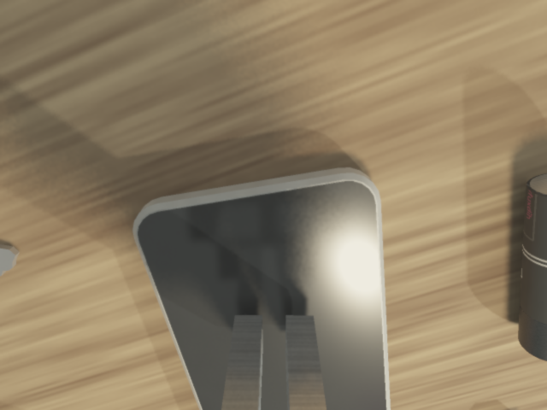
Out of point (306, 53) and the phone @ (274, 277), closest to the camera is point (306, 53).
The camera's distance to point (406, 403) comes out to 15.9 centimeters.
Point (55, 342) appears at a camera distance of 14.0 centimeters.
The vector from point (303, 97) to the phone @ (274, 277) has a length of 5.7 centimeters.
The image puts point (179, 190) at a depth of 11.4 centimeters.
